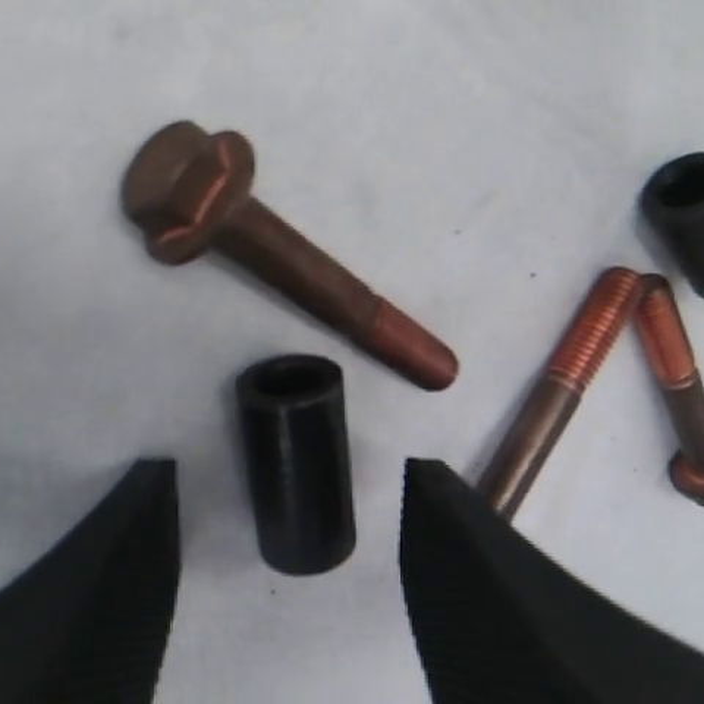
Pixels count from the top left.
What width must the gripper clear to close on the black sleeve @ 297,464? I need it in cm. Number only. 1.6
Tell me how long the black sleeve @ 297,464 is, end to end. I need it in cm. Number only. 3.6
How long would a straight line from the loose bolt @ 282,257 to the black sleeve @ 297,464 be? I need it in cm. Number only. 3.2
